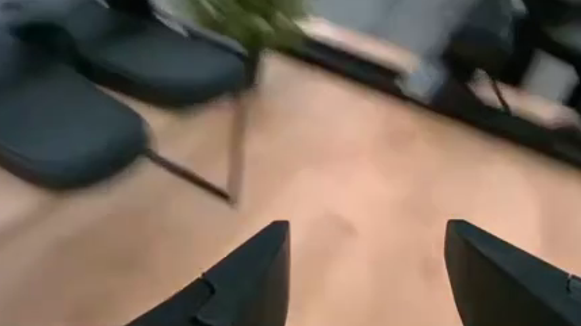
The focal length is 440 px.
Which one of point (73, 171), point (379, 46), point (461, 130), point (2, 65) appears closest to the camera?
point (73, 171)

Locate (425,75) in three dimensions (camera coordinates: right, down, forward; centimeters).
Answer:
(23.4, -15.2, 73.6)

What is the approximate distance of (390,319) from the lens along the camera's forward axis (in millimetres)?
409

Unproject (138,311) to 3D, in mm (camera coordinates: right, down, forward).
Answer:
(-131, 129, 392)

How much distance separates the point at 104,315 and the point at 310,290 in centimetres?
18.2

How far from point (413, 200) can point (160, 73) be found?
0.338m

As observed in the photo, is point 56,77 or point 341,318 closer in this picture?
point 56,77

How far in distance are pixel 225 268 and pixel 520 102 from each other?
2.694 feet

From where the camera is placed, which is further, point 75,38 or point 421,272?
point 421,272

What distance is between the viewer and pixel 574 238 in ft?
1.702

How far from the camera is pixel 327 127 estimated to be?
0.638 m

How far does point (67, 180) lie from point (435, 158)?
481mm

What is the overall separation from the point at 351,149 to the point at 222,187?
0.190 m

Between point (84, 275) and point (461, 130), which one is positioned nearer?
point (84, 275)

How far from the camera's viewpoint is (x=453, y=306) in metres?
0.427

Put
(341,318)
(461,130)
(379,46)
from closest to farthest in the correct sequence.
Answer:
(341,318)
(461,130)
(379,46)

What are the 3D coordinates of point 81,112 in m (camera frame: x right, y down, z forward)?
(-0.141, -0.034, 0.308)

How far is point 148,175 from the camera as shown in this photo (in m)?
0.523

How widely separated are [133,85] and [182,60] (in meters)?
0.047

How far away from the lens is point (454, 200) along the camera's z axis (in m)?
0.549

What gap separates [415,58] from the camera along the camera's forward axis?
0.836 metres

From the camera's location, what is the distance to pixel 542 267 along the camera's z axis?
2.90 inches

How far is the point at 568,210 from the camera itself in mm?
558
